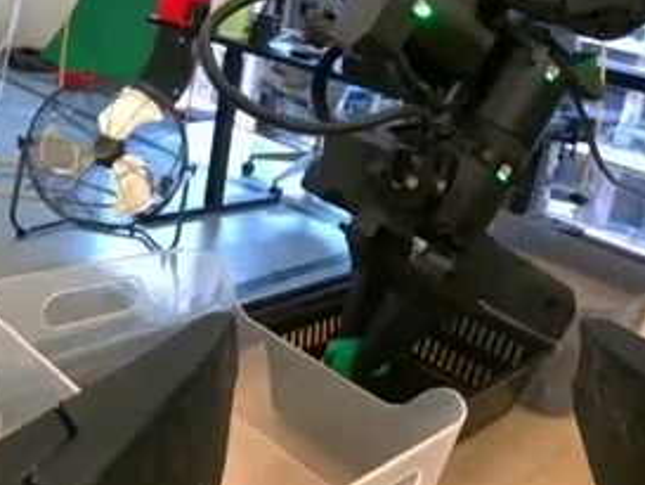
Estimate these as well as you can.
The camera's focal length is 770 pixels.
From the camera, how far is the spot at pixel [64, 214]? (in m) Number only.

2.7

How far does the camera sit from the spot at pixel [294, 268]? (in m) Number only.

2.8

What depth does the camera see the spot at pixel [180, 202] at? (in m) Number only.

3.0

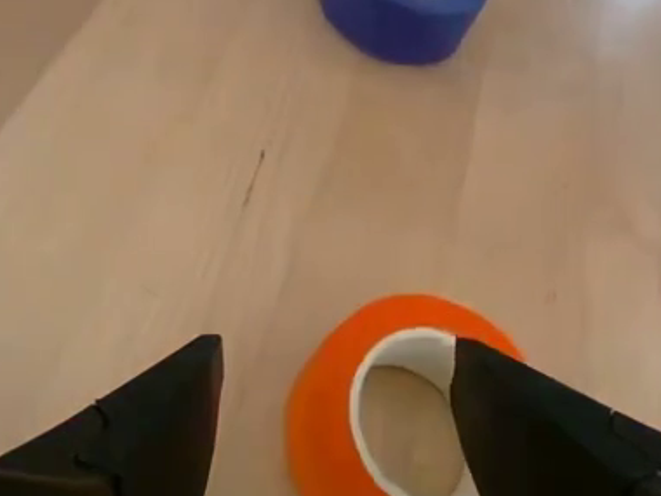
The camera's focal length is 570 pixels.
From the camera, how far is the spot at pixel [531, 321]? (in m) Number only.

0.2

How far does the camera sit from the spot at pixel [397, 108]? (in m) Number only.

0.2

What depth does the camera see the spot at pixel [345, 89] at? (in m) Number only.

0.2

